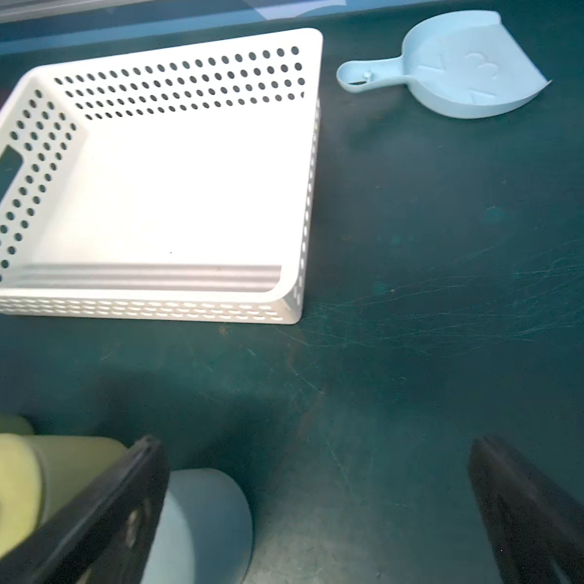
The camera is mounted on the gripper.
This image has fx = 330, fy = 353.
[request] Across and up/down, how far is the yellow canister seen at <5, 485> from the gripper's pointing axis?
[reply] It's 16.9 cm left and 8.3 cm down in the gripper's frame.
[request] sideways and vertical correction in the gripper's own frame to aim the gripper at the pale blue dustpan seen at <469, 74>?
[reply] Go 16.4 cm right and 11.4 cm up.
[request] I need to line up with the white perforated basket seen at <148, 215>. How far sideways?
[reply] 18.7 cm left, more or less.
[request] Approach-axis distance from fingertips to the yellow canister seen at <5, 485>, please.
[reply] About 4.7 cm, forward only.
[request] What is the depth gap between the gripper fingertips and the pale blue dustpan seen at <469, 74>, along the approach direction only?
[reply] Close to 35.1 cm.
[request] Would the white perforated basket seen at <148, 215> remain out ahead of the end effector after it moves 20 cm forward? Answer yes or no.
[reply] Yes.
